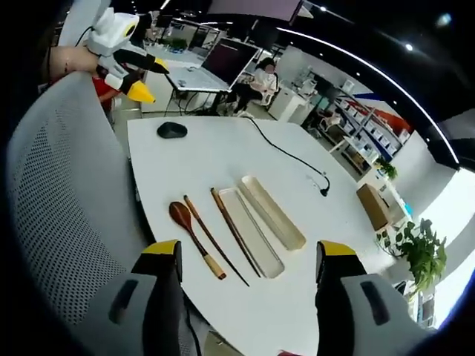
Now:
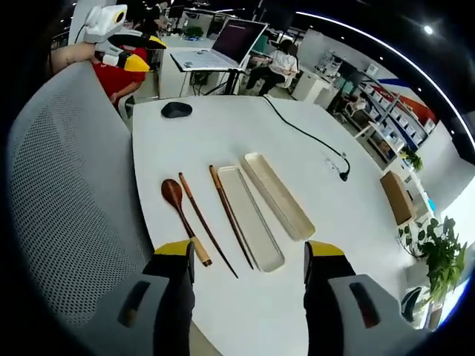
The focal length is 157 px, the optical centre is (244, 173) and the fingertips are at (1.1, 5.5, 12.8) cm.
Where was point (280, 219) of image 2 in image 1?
[277, 233]
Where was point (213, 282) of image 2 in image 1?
[227, 291]
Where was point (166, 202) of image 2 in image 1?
[176, 224]
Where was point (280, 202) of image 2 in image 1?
[275, 219]
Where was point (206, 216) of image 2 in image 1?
[215, 236]
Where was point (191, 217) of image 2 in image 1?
[201, 237]
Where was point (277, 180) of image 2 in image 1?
[271, 200]
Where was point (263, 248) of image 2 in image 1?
[266, 258]
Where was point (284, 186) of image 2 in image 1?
[277, 205]
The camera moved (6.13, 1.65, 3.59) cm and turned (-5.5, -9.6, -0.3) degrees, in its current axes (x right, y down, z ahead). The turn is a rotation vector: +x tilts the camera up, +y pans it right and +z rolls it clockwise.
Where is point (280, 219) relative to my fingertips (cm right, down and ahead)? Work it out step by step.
Same point in image 1: (277, 233)
Lens distortion: small
With the camera's turn undone = (277, 233) rotated by (5.5, 9.6, 0.3) degrees = (304, 219)
Shift in x = 304 - 280 = 24 px
Pixels from centre = 304 - 244 = 60 px
Depth = (focal length × move right - pixels from centre × move ahead) / shift = (157 × 6.13 - 60 × 3.59) / 24 = (962.41 - 215.4) / 24 = 747.01 / 24 = 31.1 cm
Right of the camera ≈ 7.5 cm
Down from the camera ≈ 9.4 cm
From the fingertips = (right, down, depth) - fingertips = (7.5, 9.4, 31.1) - (1.1, 5.5, 12.8) = (6.4, 3.9, 18.3) cm
If I closed now, would that point be between the fingertips? no
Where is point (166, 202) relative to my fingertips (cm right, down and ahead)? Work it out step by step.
Same point in image 1: (176, 224)
Lens distortion: small
With the camera's turn undone = (176, 224) rotated by (5.5, 9.6, 0.3) degrees = (206, 205)
Shift in x = 206 - 166 = 40 px
Pixels from centre = 206 - 244 = -38 px
Depth = (focal length × move right - pixels from centre × move ahead) / shift = (157 × 6.13 - (-38) × 3.59) / 40 = (962.41 - (-136.42)) / 40 = 1098.83 / 40 = 27.5 cm
Right of the camera ≈ -15.2 cm
Down from the camera ≈ 5.6 cm
From the fingertips = (right, down, depth) - fingertips = (-15.2, 5.6, 27.5) - (1.1, 5.5, 12.8) = (-16.3, 0.1, 14.7) cm
If I closed now, would that point be between the fingertips? no
